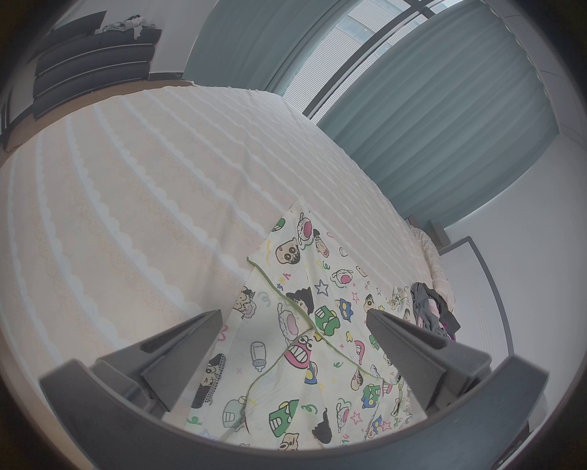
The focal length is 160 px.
Input: The point at (275, 164) — depth, in centimeters? Just the number.
Output: 37.8
Input: i need the depth for the point at (306, 215)
In centimeters, please. Just the number.
Output: 33.9
Input: Length of the straight line joining the point at (355, 359) and the point at (275, 164), in centimeters? Just the number.
Output: 44.8
Input: dist the point at (233, 176) to the point at (351, 314), in centimeters? Just the number.
Output: 34.5
